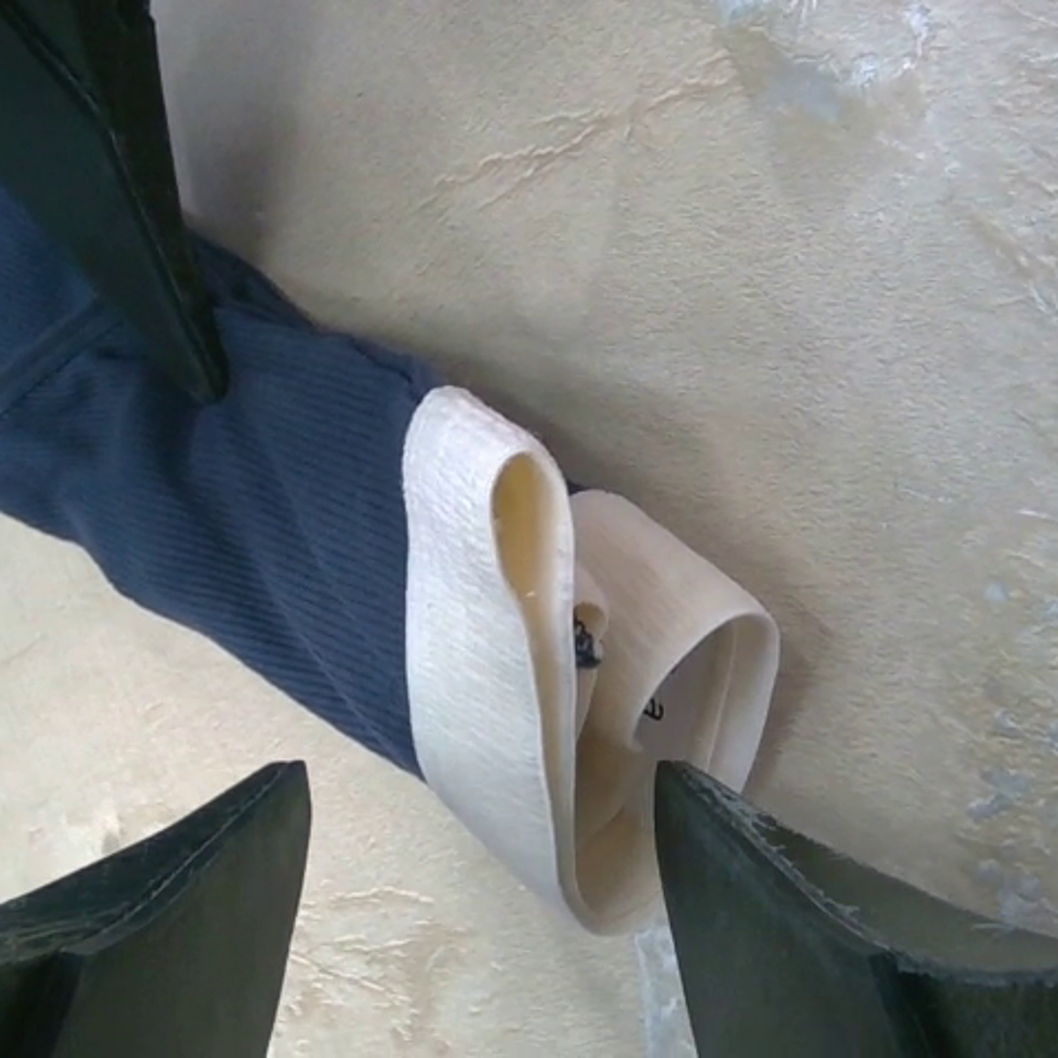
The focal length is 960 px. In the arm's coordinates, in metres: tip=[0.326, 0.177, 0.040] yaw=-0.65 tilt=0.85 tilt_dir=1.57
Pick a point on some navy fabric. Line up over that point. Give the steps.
Navy fabric: at (228, 501)
Going straight down, the gripper lands at: (474, 776)
Offset right in the image ≈ -0.072 m
Offset up in the image ≈ 0.039 m
Image right, in the arm's axes = (cos(yaw), sin(yaw)) = (cos(-0.65), sin(-0.65)) = (0.796, -0.605)
Image up, in the arm's axes = (-sin(yaw), cos(yaw)) = (0.605, 0.796)
Move = offset right × image right + offset up × image up = -0.072 × (0.796, -0.605) + 0.039 × (0.605, 0.796) = (-0.034, 0.075) m
New position = tip + move = (0.326, 0.177) + (-0.034, 0.075) = (0.292, 0.252) m
Length of the move = √((-0.034)² + 0.075²) = 0.082 m
Lined up already (within 0.02 m)? 0.082 ≥ 0.02, so no
